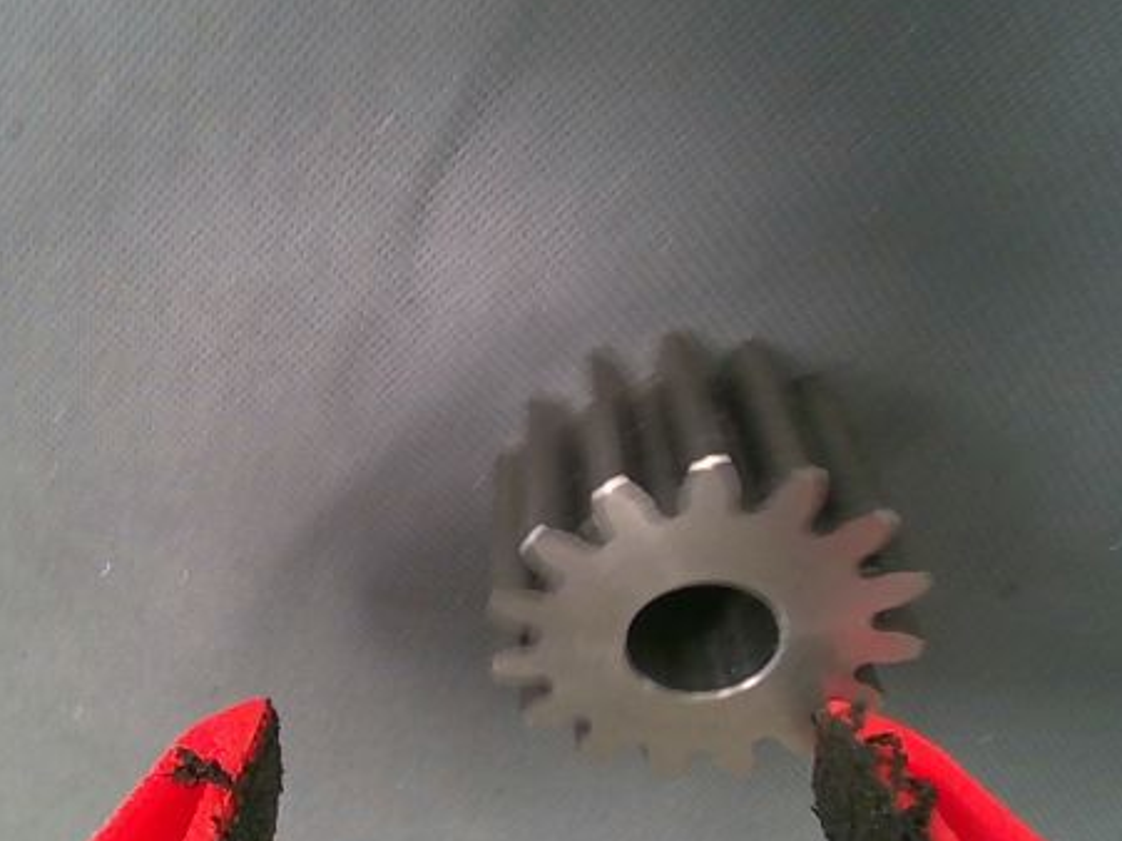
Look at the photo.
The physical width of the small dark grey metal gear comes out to 3.5 centimetres.
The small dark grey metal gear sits 8.0 centimetres from the camera.
